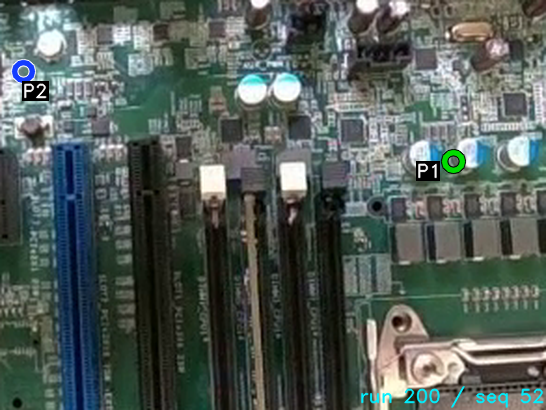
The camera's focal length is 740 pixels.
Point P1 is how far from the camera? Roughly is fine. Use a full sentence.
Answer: Looking through the camera, point P1 is about 21 cm away.
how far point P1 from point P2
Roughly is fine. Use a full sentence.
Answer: A straight line from point P1 to point P2 would be 12 cm long.
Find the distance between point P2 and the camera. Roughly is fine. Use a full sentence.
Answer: The distance between the lens and point P2 is 20 cm.
